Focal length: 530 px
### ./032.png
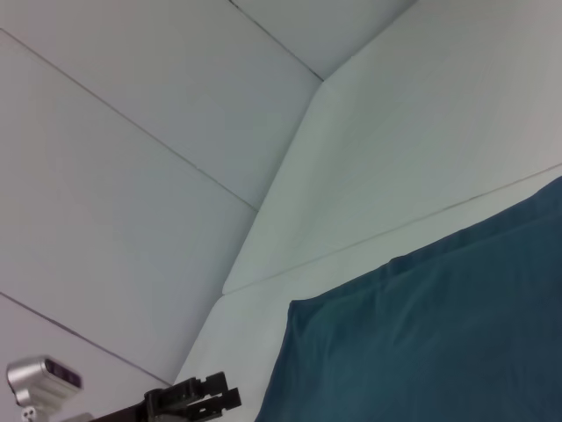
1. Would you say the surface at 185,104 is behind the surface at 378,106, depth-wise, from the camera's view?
Yes.
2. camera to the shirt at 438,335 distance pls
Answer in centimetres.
43.9
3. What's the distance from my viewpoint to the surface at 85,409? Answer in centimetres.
85.2
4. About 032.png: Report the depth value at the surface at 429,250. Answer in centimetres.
51.9
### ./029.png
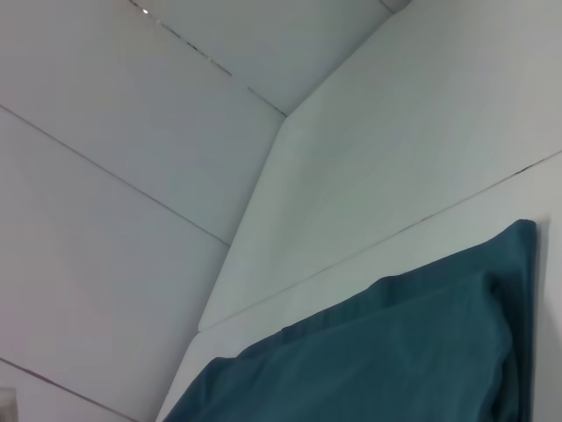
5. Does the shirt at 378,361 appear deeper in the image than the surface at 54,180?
No.
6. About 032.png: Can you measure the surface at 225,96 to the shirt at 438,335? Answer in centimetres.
79.7
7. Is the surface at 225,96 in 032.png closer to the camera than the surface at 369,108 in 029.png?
No.
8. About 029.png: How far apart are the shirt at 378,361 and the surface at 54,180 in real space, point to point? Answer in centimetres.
71.9
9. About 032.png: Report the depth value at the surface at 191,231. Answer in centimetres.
101.2
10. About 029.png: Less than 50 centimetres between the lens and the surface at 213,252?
No.
